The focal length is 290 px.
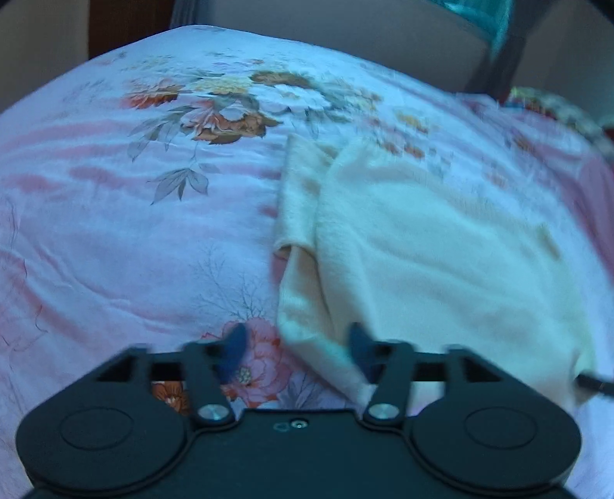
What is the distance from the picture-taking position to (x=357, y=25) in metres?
1.300

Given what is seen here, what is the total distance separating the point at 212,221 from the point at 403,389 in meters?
0.197

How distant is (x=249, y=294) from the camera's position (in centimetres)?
18.9

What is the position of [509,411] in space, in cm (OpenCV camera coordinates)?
(5.1, 3.9, 5.0)

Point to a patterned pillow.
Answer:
(555, 109)

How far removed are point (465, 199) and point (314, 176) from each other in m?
0.233

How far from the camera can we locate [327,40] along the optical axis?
1.380m

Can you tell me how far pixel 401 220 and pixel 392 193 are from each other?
0.039 meters

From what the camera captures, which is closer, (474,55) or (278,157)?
(278,157)

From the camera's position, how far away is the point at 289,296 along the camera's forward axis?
7.31 inches

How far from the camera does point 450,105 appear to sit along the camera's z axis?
74.7 cm

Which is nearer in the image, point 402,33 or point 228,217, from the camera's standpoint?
point 228,217

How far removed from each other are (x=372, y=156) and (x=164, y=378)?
1.010ft

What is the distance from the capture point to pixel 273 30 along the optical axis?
53.46 inches

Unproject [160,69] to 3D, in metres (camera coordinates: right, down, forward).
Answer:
(-0.288, -0.365, 0.440)

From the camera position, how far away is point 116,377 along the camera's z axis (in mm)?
72

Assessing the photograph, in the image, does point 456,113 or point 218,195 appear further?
point 456,113

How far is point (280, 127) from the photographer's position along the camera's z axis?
34.5cm
